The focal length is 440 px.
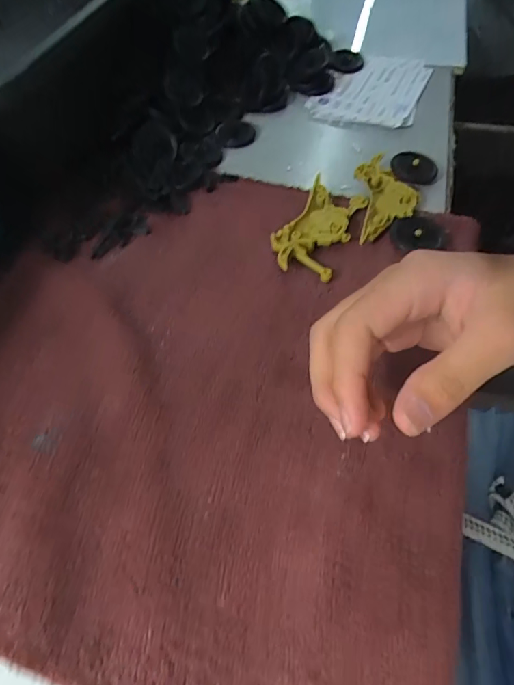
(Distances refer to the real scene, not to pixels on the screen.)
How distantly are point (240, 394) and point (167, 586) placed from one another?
10.7 centimetres

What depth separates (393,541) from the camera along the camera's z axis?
0.216m

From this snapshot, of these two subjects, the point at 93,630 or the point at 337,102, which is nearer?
the point at 93,630

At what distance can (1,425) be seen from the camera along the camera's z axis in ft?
0.857

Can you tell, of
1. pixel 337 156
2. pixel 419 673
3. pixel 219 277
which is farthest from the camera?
pixel 337 156

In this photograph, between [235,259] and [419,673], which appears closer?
[419,673]

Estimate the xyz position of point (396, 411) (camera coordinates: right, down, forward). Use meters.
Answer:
(0.056, 0.027, 0.175)

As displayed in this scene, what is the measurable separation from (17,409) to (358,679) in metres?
0.229

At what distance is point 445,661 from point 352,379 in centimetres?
13.1

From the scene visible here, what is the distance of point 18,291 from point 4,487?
14.1 centimetres

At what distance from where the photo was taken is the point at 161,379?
0.886ft

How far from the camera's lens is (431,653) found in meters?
0.191

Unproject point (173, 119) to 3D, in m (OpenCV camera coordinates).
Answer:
(-0.077, -0.204, 0.404)

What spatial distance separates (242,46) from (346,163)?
0.546ft

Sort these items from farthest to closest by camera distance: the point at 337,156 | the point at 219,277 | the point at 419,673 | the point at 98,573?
the point at 337,156, the point at 219,277, the point at 98,573, the point at 419,673

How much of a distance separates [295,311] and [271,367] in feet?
0.154

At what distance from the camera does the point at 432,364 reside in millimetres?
179

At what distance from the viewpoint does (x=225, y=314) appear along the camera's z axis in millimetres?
302

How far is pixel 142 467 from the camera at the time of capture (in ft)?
0.774

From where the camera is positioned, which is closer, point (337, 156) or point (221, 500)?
point (221, 500)

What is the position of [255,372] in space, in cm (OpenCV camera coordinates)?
(-0.1, 1.9, 27.4)

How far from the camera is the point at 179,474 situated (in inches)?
9.40

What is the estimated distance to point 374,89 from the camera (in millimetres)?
453
